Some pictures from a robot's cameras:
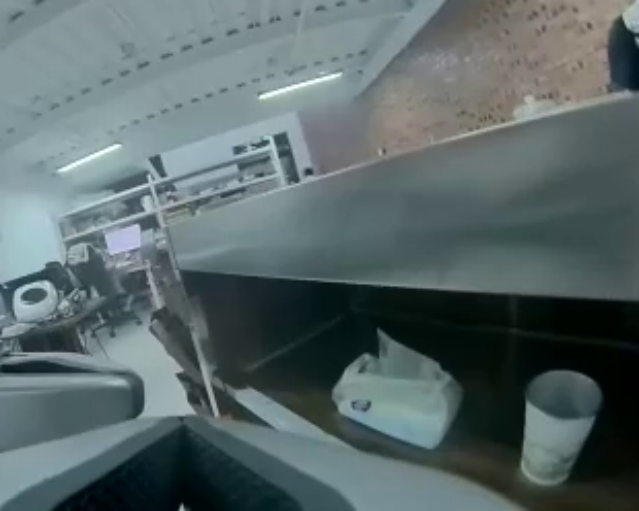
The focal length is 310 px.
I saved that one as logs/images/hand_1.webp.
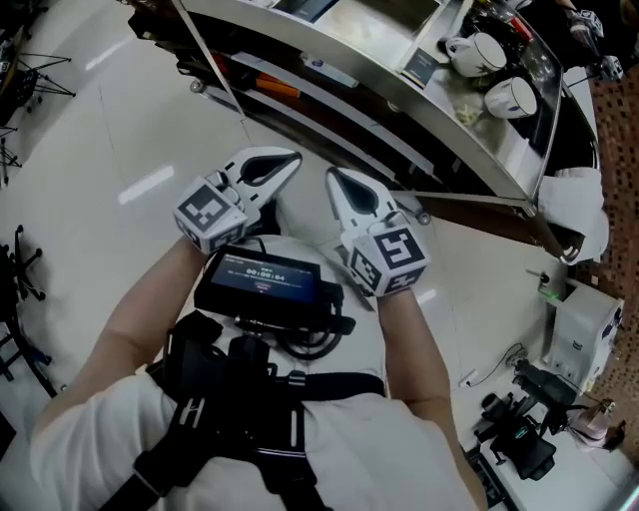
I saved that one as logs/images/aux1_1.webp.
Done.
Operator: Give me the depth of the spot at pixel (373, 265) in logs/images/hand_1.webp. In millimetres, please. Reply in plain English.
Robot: Judging by eye, the spot at pixel (373, 265) in logs/images/hand_1.webp is 214 millimetres from the camera.
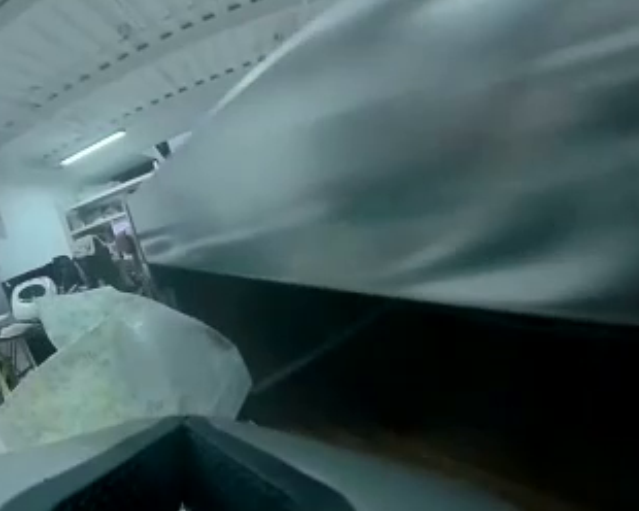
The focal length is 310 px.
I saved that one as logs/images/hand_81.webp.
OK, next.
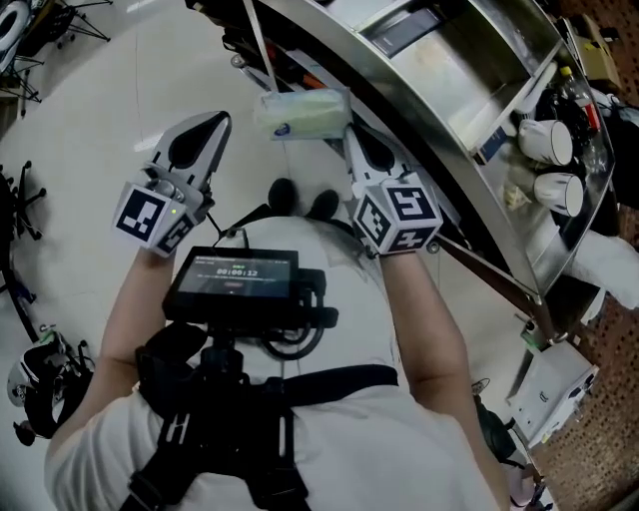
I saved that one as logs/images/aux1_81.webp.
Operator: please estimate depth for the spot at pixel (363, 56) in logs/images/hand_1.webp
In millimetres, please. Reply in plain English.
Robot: The estimated depth of the spot at pixel (363, 56) in logs/images/hand_1.webp from the camera is 3921 millimetres.
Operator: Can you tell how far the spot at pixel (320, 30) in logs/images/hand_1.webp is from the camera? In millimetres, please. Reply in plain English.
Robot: Judging by eye, the spot at pixel (320, 30) in logs/images/hand_1.webp is 2867 millimetres from the camera.
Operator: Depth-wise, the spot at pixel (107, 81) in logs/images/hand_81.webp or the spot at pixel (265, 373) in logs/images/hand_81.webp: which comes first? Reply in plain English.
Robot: Looking at the spot at pixel (107, 81) in logs/images/hand_81.webp and the spot at pixel (265, 373) in logs/images/hand_81.webp, the camera sits closer to the spot at pixel (265, 373) in logs/images/hand_81.webp.
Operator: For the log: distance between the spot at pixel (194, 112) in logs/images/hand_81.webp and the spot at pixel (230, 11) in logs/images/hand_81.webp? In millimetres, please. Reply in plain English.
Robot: The segment joining the spot at pixel (194, 112) in logs/images/hand_81.webp and the spot at pixel (230, 11) in logs/images/hand_81.webp has a length of 1377 millimetres.
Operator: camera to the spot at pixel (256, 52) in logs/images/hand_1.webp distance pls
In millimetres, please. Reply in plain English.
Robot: The camera sees the spot at pixel (256, 52) in logs/images/hand_1.webp at a depth of 3009 millimetres.
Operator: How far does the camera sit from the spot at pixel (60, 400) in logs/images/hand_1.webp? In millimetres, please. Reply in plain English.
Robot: The spot at pixel (60, 400) in logs/images/hand_1.webp lies at roughly 93 millimetres from the camera.
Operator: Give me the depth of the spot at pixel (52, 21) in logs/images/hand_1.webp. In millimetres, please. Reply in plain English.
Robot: The spot at pixel (52, 21) in logs/images/hand_1.webp appears at a camera distance of 1185 millimetres.
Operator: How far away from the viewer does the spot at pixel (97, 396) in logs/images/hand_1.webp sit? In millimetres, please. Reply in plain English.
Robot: The camera's distance to the spot at pixel (97, 396) in logs/images/hand_1.webp comes out to 101 millimetres.
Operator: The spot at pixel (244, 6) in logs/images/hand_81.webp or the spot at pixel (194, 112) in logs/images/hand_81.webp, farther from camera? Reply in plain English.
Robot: In terms of distance to the camera, between the spot at pixel (244, 6) in logs/images/hand_81.webp and the spot at pixel (194, 112) in logs/images/hand_81.webp the larger belongs to the spot at pixel (194, 112) in logs/images/hand_81.webp.
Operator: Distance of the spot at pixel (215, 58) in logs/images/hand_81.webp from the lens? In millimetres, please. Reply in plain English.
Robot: The camera is separated from the spot at pixel (215, 58) in logs/images/hand_81.webp by 3005 millimetres.
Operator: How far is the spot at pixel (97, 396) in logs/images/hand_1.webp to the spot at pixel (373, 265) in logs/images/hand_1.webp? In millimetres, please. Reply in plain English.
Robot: The Euclidean distance from the spot at pixel (97, 396) in logs/images/hand_1.webp to the spot at pixel (373, 265) in logs/images/hand_1.webp measures 177 millimetres.
